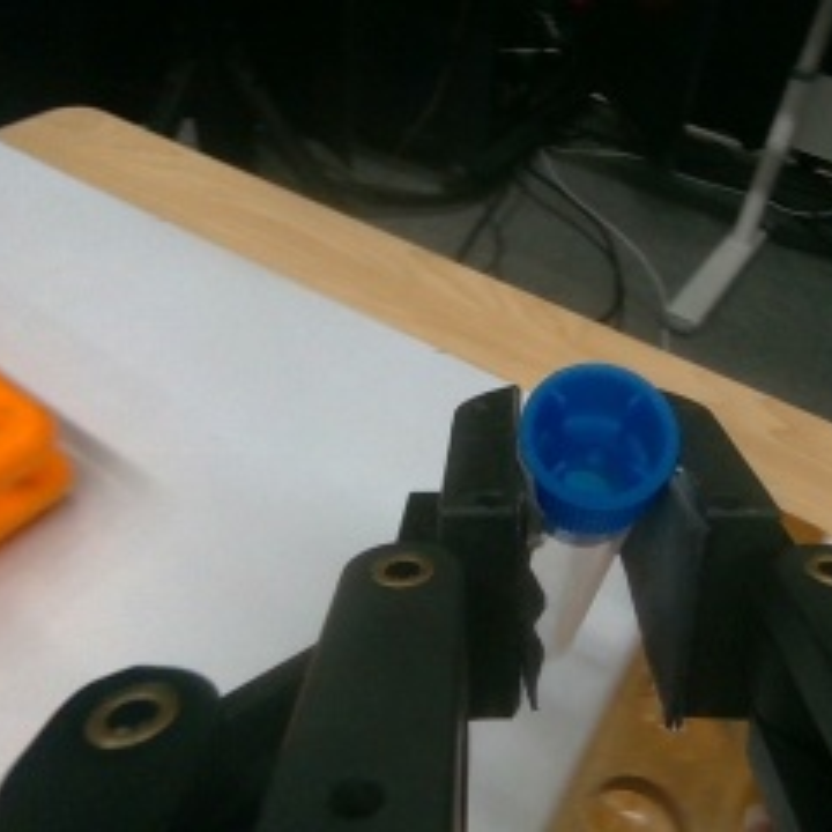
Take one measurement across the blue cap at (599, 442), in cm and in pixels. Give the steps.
Real size: about 2.0 cm
Edges: (599, 365), (599, 535)
Size in pixels = 535 - 365 = 170 px
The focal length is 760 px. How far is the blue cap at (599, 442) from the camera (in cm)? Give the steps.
Distance = focal length * real size / size in pixels = 760 * 2.0 / 170 = 8.9 cm
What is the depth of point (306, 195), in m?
1.548
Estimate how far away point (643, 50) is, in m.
1.681
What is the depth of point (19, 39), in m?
1.157
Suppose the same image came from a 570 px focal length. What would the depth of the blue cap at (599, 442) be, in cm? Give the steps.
Distance = focal length * real size / size in pixels = 570 * 2.0 / 170 = 6.7 cm
